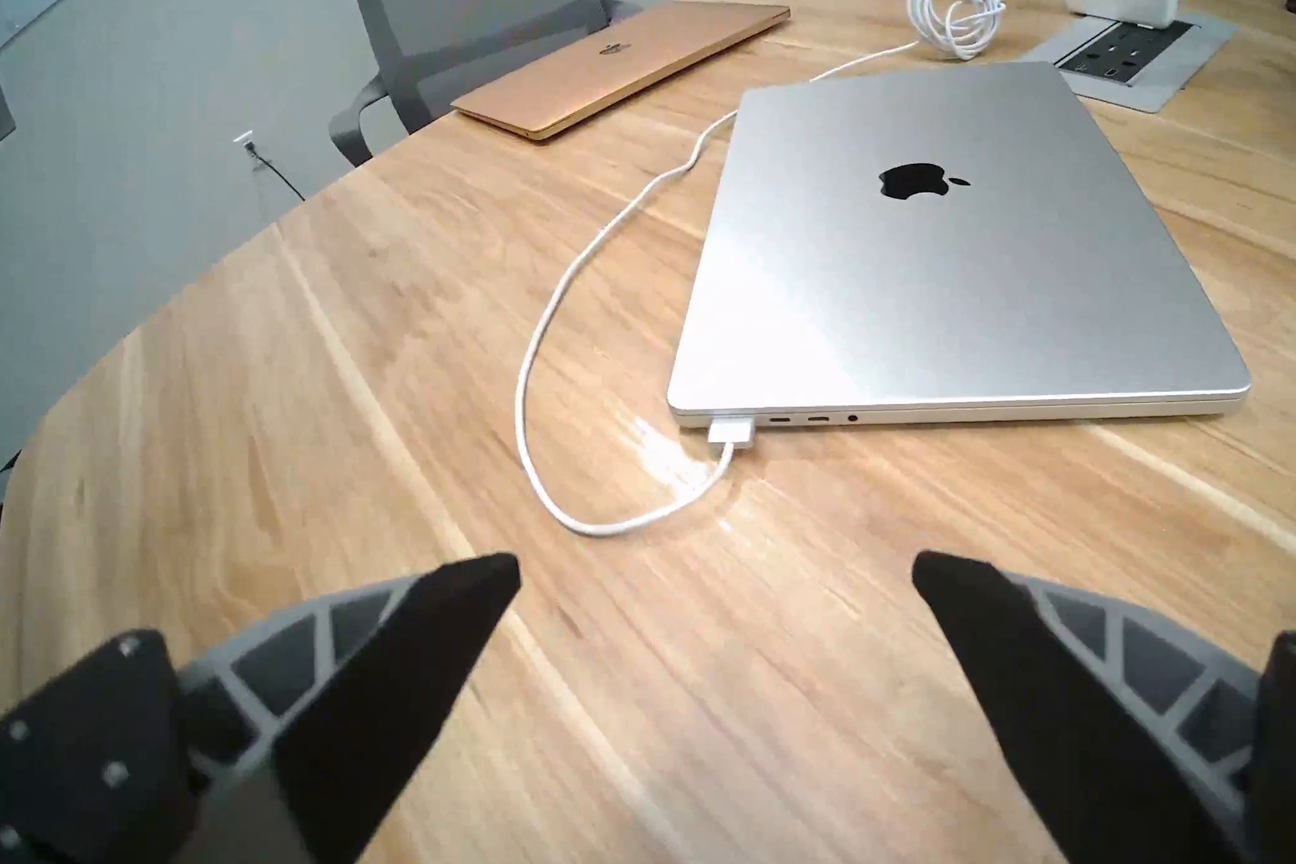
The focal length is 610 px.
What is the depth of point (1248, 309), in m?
0.240
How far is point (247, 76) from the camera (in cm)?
162.0
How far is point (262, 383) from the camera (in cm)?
35.1
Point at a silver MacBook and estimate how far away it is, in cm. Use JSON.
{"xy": [934, 245], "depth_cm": 28.0}
